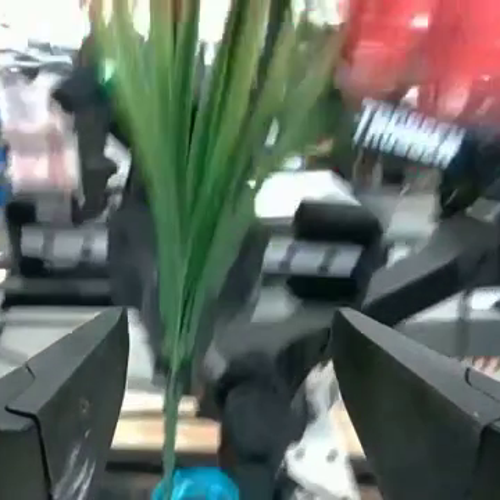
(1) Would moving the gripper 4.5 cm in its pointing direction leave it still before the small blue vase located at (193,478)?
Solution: yes
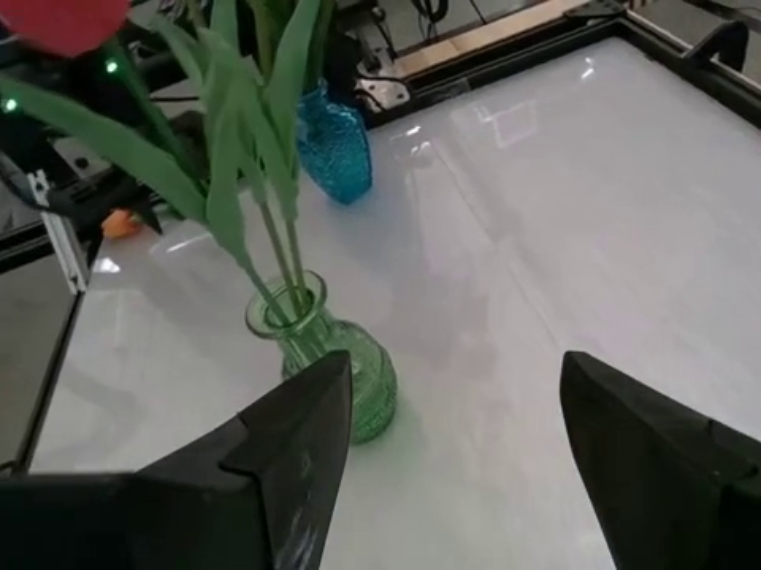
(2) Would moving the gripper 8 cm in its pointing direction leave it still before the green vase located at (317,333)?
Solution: yes
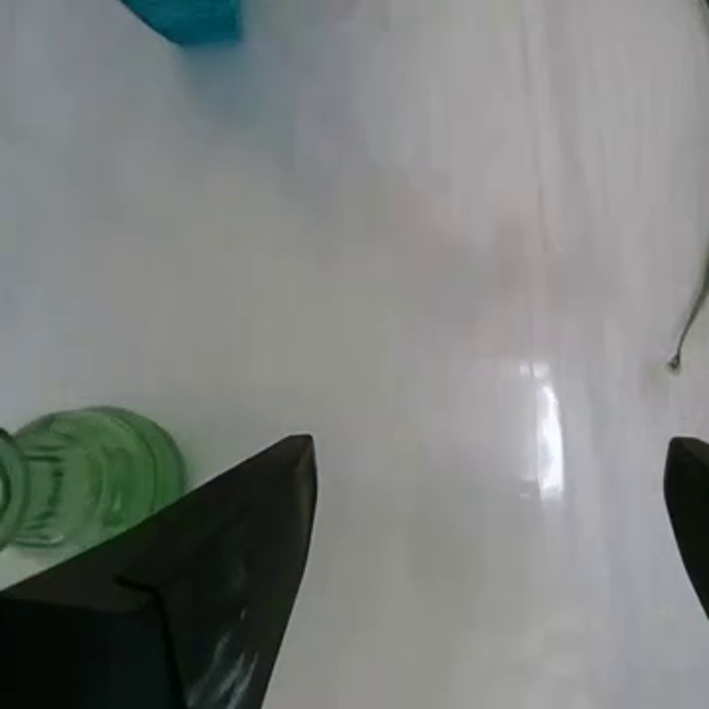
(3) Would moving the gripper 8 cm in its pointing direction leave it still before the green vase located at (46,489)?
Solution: yes
